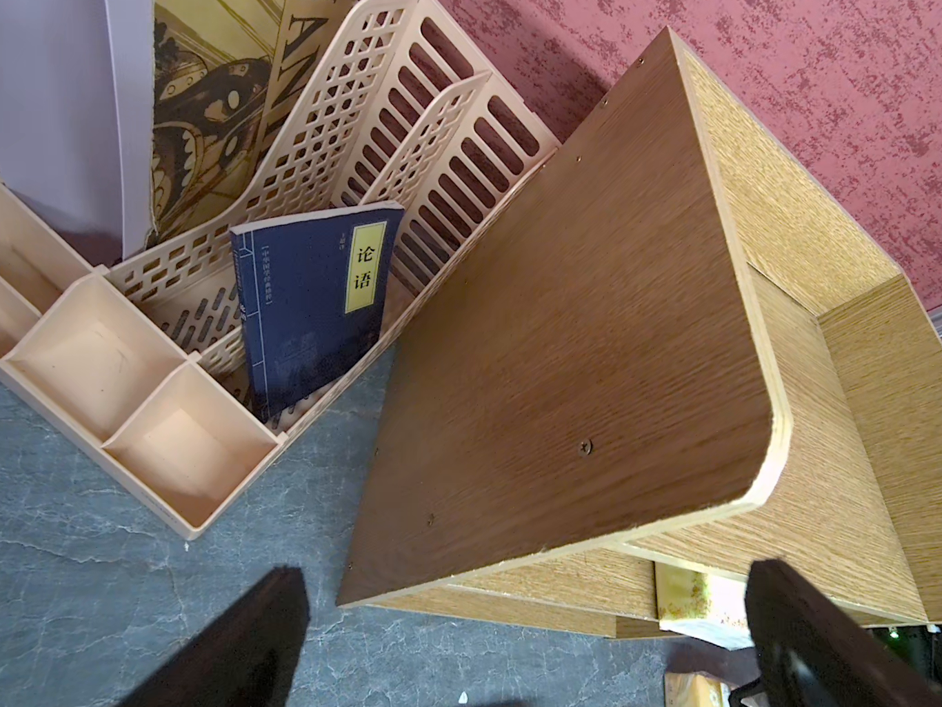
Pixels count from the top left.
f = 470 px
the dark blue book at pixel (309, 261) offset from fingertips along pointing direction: 282 mm.
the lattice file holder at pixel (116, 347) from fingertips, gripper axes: 312 mm left; 87 mm down; 244 mm forward.
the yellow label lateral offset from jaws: 139 mm left.
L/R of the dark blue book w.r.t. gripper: Left.
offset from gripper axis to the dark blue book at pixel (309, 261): 170 mm left; 36 mm down.
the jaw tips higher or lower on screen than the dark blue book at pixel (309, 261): Lower.
